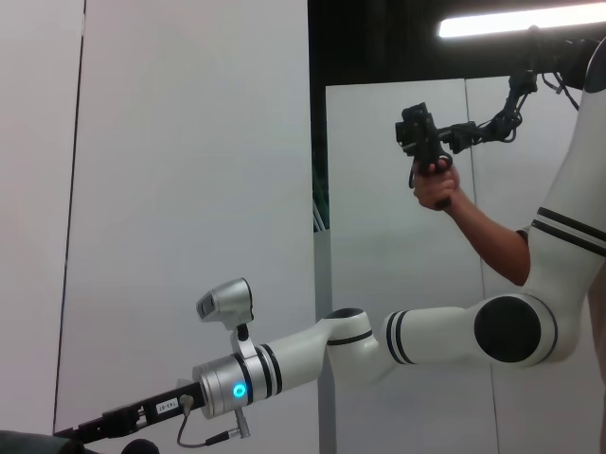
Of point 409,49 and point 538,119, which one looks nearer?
point 538,119

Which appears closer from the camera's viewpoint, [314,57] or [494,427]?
[494,427]

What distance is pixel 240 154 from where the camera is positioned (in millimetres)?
1051

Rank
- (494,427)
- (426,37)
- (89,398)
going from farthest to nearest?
1. (426,37)
2. (494,427)
3. (89,398)

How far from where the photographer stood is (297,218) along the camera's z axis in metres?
1.020

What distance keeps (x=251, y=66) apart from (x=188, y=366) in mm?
564

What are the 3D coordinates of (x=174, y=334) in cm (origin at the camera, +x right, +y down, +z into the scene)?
(-20.1, 17.3, 95.4)

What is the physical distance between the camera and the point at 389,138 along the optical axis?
62.98 inches

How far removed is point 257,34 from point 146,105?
254mm

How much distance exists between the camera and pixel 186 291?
97.6 cm

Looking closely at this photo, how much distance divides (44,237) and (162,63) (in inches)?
15.63

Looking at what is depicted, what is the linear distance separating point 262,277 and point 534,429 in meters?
0.898

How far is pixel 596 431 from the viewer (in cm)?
144.4

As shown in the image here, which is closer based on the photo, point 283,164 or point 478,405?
point 283,164

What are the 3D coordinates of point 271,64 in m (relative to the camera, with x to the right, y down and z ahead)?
(-0.049, -0.315, 1.102)

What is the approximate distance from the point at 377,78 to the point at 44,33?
125.79 inches

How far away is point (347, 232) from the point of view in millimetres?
1547

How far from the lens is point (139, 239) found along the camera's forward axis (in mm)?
997

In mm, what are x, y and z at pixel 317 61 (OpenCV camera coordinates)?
(147, -1195, 4086)

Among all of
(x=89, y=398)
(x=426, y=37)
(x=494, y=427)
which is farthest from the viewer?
(x=426, y=37)

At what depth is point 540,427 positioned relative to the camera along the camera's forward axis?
4.754 ft

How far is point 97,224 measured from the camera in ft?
3.280

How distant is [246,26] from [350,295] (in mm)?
726
